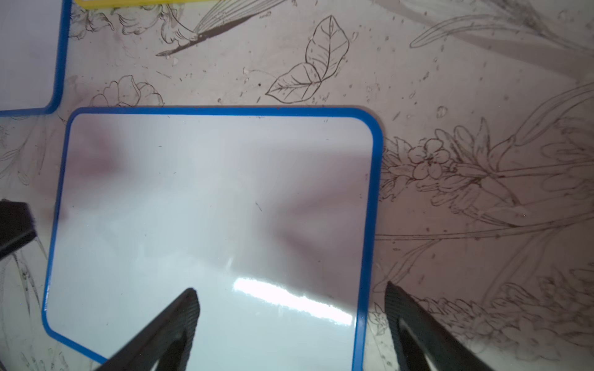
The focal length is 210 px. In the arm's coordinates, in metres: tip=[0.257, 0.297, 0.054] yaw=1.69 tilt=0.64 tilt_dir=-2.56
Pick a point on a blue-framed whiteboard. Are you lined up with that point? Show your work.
Blue-framed whiteboard: pixel (225, 201)
Going straight down, the gripper lands at: (314, 271)
Gap right in the image ≈ -0.067 m
Gap up in the image ≈ 0.042 m
Image right, in the arm's axes = (cos(yaw), sin(yaw)) = (cos(1.69), sin(1.69)) = (-0.119, 0.993)
Image up, in the arm's axes = (-sin(yaw), cos(yaw)) = (-0.993, -0.119)
Move = gap right · image right + gap up · image up = -0.067 · (-0.119, 0.993) + 0.042 · (-0.993, -0.119) = (-0.034, -0.072) m
Target = tip + move = (0.257, 0.297) + (-0.034, -0.072) = (0.223, 0.225) m
Length of the move = √((-0.034)² + (-0.072)²) = 0.080 m
Lined up (within 0.02 m)? 0.080 ≥ 0.02, so no
